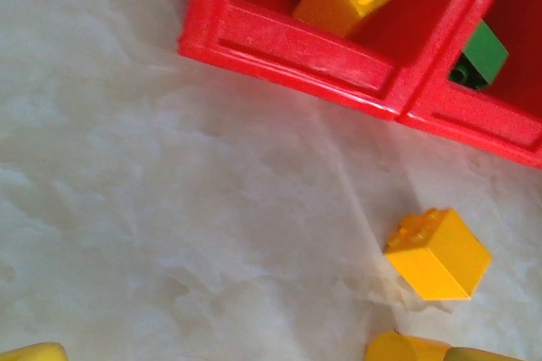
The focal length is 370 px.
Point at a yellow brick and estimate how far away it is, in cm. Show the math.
Pixel: (436, 254)
Endpoints: (406, 217), (472, 295)
Apparent size = √((472 − 406)² + (295 − 217)²) = 102 px
Physical size ≈ 5.4 cm
Depth = focal length × physical size / apparent size = 370 × 5.4 / 102 = 19.6 cm
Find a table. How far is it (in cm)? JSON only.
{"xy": [144, 235], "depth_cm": 16.6}
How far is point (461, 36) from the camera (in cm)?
17.7
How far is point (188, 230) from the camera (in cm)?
17.4
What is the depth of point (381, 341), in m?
0.19
